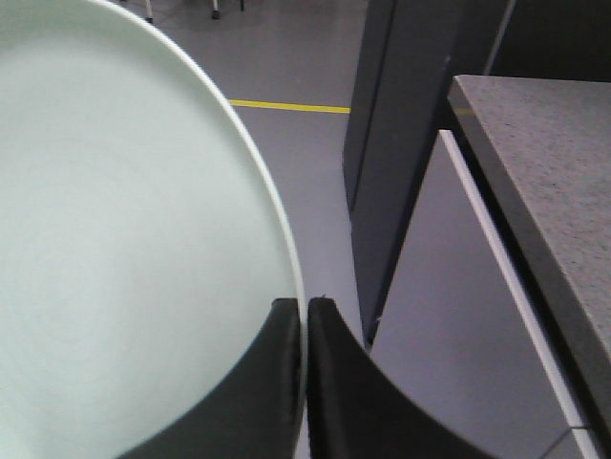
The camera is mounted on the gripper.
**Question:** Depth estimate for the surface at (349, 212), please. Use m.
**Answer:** The camera is 1.711 m from the surface at (349, 212).

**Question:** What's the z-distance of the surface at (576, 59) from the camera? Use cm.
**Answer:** 76.5 cm or so.

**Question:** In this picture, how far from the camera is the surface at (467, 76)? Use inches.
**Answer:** The depth is 27.3 in.

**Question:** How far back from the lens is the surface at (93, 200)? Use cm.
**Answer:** The depth is 14.8 cm.

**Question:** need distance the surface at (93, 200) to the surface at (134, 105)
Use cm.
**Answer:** Looks like 3.3 cm.

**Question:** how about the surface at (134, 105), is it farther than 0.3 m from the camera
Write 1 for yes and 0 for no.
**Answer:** 0

